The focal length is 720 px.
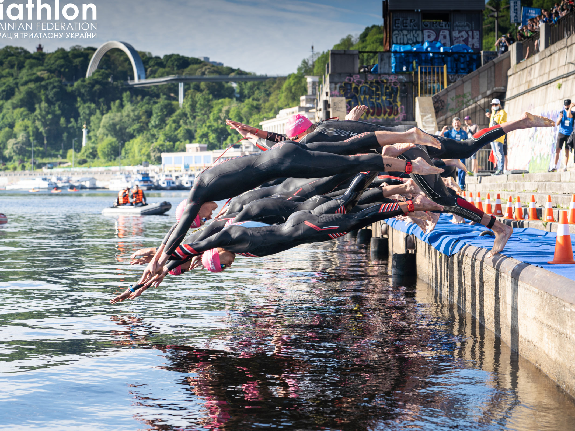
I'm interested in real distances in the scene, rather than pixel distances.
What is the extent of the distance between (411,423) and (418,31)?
4385 centimetres

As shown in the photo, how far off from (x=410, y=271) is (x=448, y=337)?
5.98 metres

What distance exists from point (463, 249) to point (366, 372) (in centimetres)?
413

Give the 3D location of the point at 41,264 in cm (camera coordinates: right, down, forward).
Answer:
(-705, 141, 2089)

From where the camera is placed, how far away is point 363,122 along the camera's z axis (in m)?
10.7

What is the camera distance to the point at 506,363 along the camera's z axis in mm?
8252

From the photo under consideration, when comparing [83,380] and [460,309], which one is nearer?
[83,380]

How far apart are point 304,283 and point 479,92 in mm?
21566

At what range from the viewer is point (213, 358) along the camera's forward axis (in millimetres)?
8962

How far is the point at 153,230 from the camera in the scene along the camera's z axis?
118 ft

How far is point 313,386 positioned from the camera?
25.0 ft

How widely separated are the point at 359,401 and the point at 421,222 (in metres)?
5.19

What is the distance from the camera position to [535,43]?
2896 cm

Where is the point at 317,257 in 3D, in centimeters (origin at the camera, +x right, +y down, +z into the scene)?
(95, 132, 2264)

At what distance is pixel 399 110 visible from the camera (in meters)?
41.9

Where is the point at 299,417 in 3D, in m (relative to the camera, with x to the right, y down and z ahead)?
(0.11, 1.85, 6.62)

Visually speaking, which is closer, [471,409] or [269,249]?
[471,409]

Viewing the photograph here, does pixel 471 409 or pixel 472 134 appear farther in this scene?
pixel 472 134

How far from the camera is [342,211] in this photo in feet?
33.6

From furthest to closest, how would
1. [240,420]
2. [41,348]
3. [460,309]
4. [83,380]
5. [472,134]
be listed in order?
1. [472,134]
2. [460,309]
3. [41,348]
4. [83,380]
5. [240,420]

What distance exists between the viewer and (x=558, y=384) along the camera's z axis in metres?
6.92

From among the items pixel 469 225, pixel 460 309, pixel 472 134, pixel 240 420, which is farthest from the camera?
pixel 472 134

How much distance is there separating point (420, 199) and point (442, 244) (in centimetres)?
266
